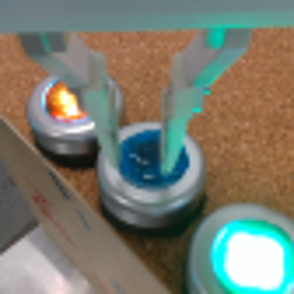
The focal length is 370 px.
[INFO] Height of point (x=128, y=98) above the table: 0 cm
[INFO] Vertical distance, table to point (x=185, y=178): 4 cm
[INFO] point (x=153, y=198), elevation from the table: 4 cm
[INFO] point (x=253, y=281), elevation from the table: 4 cm
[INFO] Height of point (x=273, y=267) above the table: 4 cm
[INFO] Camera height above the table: 22 cm
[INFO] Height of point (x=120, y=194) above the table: 4 cm
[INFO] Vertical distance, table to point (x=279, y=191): 0 cm
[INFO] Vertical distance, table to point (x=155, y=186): 4 cm
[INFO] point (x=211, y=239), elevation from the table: 4 cm
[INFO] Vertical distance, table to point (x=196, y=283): 3 cm
